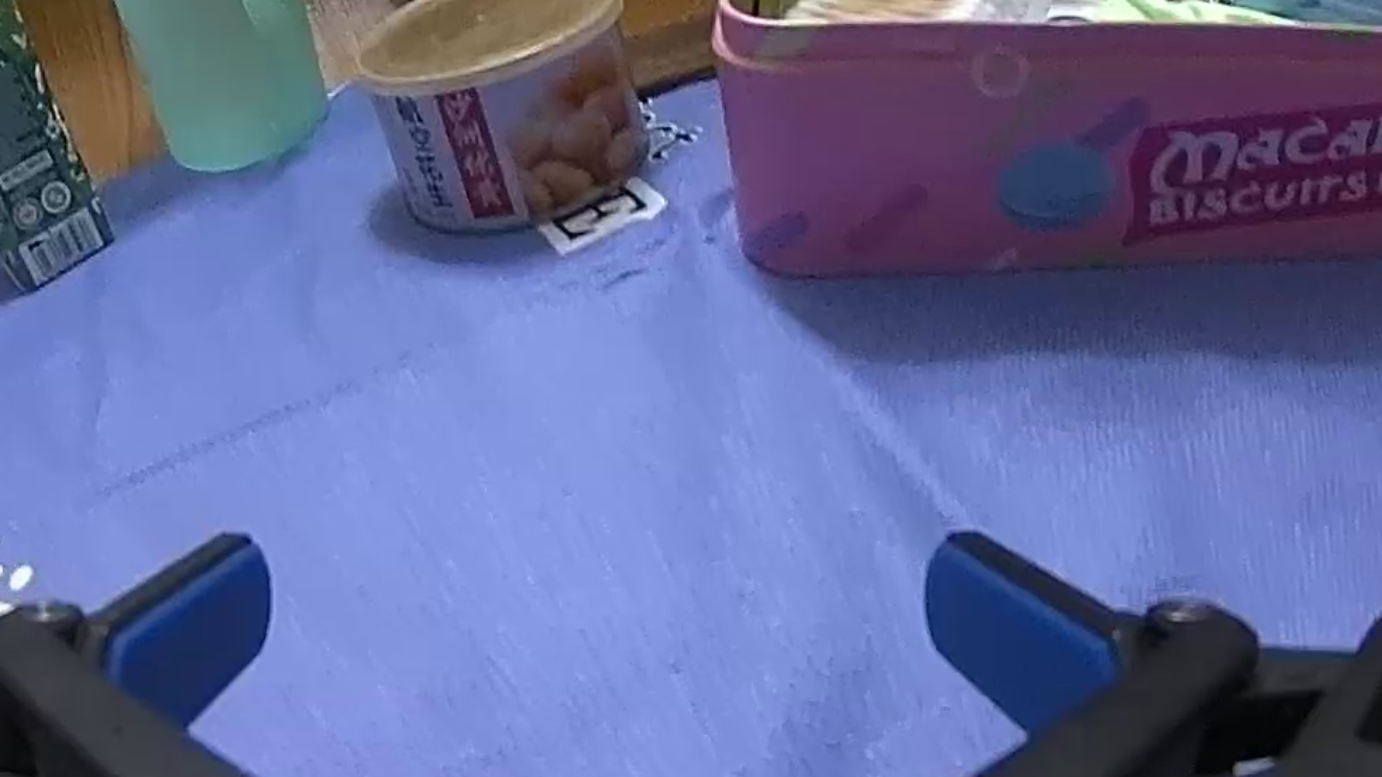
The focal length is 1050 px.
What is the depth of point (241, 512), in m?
0.24
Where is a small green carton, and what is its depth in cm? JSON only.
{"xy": [2, 134], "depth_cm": 33.9}
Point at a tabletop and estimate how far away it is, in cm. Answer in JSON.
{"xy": [588, 432], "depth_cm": 23.7}
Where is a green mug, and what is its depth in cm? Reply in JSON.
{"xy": [220, 27], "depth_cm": 36.6}
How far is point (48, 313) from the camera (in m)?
0.34
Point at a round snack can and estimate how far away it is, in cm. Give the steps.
Position in the image: (509, 99)
Endpoints: (381, 123), (632, 78)
Size in the image = √((632 - 381)² + (123 - 78)²) = 255 px
True size ≈ 7.6 cm
Distance = focal length × true size / size in the image = 1050 × 7.6 / 255 = 31.3 cm
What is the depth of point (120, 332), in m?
0.32
